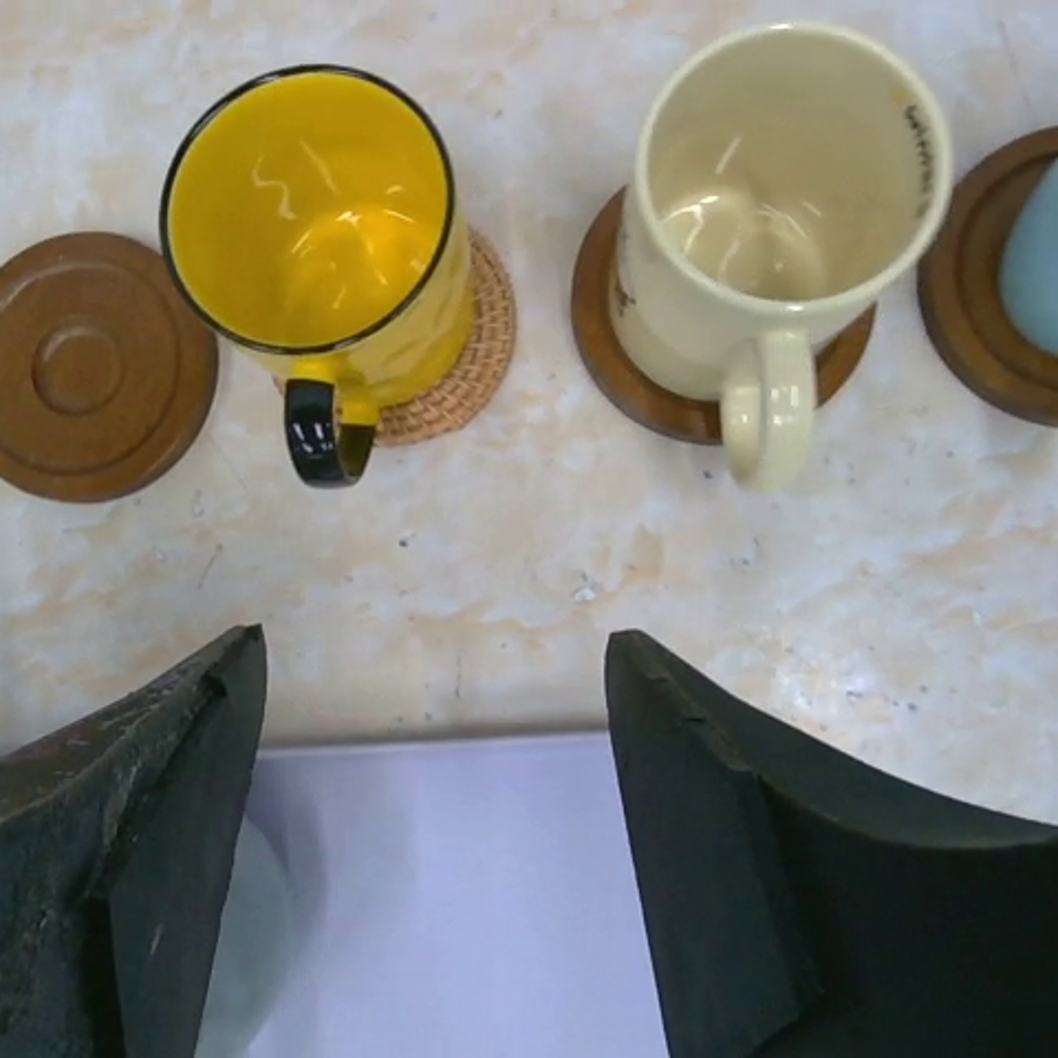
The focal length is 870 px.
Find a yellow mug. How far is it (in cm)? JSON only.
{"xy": [314, 232], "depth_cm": 32.5}
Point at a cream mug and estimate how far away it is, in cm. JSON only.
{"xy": [794, 159], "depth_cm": 27.3}
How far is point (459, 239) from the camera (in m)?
0.256
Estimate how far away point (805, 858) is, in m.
0.071
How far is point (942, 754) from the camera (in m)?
0.301
